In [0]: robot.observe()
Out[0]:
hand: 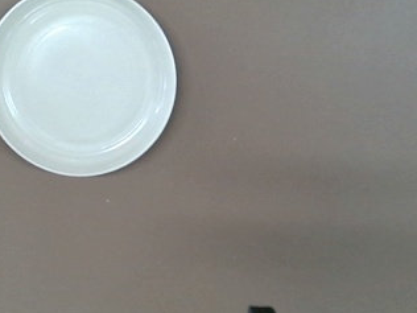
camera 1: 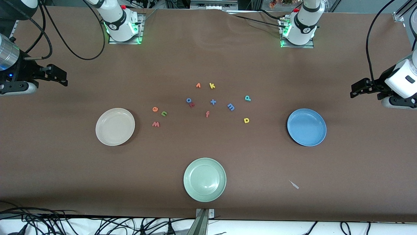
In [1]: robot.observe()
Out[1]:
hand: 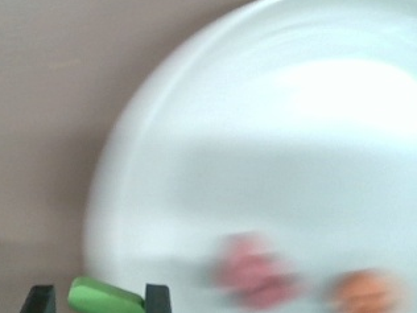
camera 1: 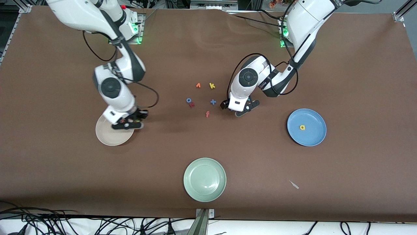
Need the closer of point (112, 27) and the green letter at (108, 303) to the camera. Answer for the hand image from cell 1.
Of point (112, 27) and the green letter at (108, 303), the one in front from the camera's view is the green letter at (108, 303).

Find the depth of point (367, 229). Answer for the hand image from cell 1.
The distance between the lens and point (367, 229) is 23.5 centimeters.

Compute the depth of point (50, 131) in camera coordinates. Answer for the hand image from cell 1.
Along the camera's viewing axis, point (50, 131) is 20.1 centimeters out.

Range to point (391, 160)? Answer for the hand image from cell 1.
From the look of it, point (391, 160) is 23.1 centimeters from the camera.

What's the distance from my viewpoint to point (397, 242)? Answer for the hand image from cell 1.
The camera sees point (397, 242) at a depth of 23.9 centimeters.

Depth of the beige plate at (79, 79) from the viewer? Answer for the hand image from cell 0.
The camera is separated from the beige plate at (79, 79) by 52.4 centimeters.

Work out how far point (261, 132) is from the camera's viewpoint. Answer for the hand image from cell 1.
Point (261, 132) has a depth from the camera of 21.4 centimeters.

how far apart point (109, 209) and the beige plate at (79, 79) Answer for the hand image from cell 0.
The beige plate at (79, 79) lies at a distance from point (109, 209) of about 14.9 centimeters.

